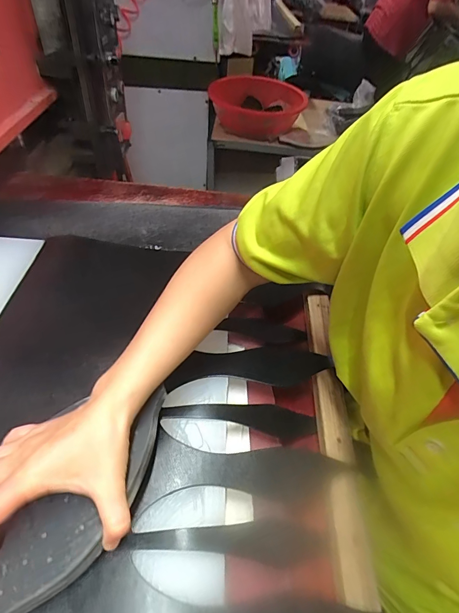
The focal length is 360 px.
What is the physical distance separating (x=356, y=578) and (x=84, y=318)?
0.421 m

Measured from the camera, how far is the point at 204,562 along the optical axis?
307mm

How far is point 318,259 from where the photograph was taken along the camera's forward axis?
0.304m

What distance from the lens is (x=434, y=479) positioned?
0.230 metres

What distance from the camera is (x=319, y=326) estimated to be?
0.526 meters

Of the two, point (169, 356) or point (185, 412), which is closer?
point (169, 356)

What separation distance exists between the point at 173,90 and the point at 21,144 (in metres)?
1.087

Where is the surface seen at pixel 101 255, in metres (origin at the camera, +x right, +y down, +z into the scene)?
(-0.191, -0.076, 0.543)

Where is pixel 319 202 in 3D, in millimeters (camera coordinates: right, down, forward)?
(70, -81, 283)

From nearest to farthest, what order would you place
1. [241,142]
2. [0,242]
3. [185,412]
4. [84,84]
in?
[185,412]
[0,242]
[84,84]
[241,142]

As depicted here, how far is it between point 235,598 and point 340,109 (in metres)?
1.709

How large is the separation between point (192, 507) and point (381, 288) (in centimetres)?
25.5

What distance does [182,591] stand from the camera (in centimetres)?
29.2

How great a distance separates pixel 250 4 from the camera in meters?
1.286

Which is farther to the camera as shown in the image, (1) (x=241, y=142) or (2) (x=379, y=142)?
(1) (x=241, y=142)

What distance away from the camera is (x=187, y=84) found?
1.667 m

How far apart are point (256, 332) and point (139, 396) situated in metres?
0.233

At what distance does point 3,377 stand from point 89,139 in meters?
0.665

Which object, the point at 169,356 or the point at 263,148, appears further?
the point at 263,148

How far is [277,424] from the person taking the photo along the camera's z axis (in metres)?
0.416

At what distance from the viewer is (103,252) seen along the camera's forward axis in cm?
54.7

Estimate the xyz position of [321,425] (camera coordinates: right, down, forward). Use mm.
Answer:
(108, 139, 426)

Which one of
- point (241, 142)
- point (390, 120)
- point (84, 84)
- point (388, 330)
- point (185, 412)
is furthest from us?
point (241, 142)
